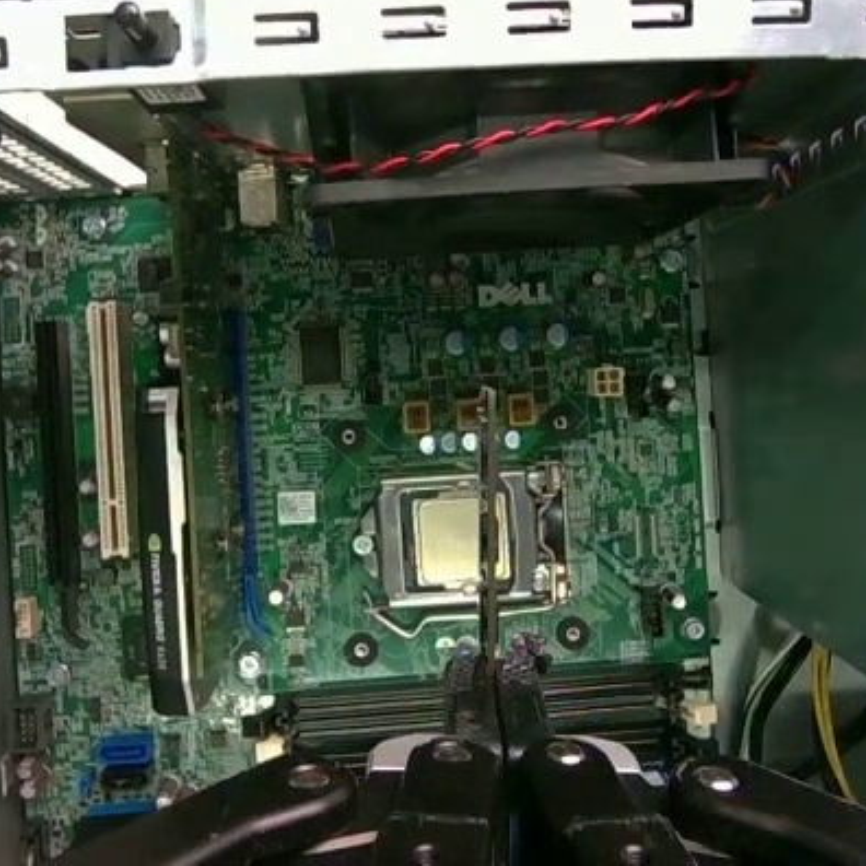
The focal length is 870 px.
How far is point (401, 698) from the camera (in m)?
0.302
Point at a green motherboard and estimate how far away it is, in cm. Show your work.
Pixel: (331, 379)
Opposite edges: (10, 508), (698, 466)
Span in pixels = sqrt((698 - 10)**2 + (508 - 466)**2) = 689 px
Actual span ~ 24.3 cm
Distance from the camera = focal length * actual span / span in pixels = 870 * 24.3 / 689 = 30.7 cm
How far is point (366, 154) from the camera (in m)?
0.165
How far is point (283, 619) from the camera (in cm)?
30.3
